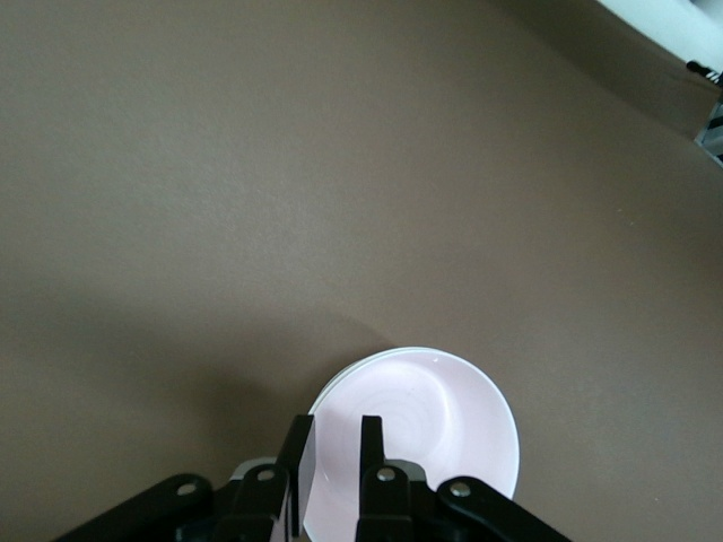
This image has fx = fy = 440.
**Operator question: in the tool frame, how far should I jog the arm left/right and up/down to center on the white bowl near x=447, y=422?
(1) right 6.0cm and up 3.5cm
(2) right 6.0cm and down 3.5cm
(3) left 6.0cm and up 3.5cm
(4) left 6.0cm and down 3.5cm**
2

